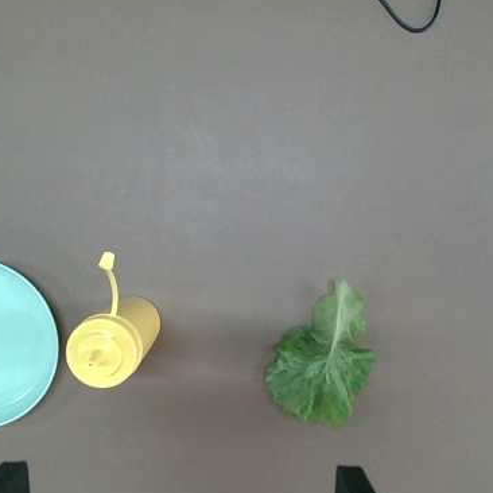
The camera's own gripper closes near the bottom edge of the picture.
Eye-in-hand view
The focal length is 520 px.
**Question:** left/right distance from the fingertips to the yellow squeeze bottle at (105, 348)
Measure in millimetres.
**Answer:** The lateral shift required before the jaws line up with the yellow squeeze bottle at (105, 348) is 84 millimetres to the left.

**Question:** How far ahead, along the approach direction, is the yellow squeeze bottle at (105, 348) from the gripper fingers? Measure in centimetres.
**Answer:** Along the gripper's pointing direction, the yellow squeeze bottle at (105, 348) lies ahead of the fingertips by 27.5 centimetres.

